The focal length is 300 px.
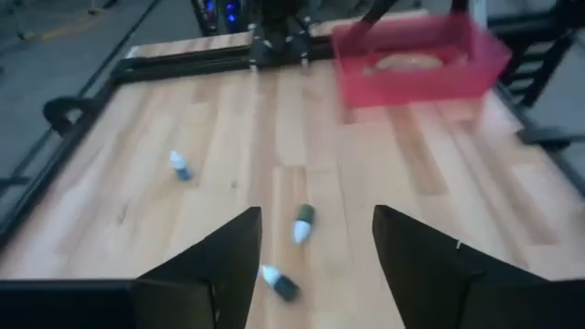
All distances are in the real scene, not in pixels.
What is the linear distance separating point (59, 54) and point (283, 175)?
4.135m

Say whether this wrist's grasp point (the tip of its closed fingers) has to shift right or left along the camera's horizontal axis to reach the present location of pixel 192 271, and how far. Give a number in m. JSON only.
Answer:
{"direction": "left", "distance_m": 0.031}

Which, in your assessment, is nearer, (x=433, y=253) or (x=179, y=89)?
(x=433, y=253)

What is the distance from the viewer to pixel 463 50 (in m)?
0.574

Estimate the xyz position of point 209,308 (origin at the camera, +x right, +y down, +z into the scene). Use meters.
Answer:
(-0.016, 0.027, 0.057)

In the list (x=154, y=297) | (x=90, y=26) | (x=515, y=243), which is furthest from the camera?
(x=90, y=26)

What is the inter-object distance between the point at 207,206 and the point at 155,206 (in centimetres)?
7.9

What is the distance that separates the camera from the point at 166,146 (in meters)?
0.517

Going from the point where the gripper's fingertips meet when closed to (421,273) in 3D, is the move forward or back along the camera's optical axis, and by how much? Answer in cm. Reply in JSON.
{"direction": "back", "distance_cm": 3.5}

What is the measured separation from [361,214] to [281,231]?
0.103 metres

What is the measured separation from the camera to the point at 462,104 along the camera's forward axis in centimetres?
50.3

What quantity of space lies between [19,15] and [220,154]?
6.050 m

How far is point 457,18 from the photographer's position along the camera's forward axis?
1.905ft

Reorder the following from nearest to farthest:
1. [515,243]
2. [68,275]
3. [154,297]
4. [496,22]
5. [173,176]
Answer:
[154,297]
[515,243]
[68,275]
[173,176]
[496,22]

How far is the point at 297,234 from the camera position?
0.353 metres

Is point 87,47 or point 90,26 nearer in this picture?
point 87,47

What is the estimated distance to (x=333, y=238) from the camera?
356mm

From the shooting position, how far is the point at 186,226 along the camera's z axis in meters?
0.396

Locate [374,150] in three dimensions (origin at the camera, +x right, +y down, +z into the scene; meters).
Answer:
(0.121, -0.026, 0.450)

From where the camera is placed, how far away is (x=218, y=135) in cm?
52.1

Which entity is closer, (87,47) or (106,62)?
(106,62)

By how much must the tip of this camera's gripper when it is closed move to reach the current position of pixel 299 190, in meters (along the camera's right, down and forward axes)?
(-0.003, 0.013, 0.305)

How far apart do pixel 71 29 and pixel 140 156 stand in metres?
4.630

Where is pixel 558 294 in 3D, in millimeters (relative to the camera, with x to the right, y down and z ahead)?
(36, 18, 40)

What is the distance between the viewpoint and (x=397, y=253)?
0.087 metres

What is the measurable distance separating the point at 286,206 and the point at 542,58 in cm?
68.6

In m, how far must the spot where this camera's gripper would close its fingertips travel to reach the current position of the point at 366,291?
0.238
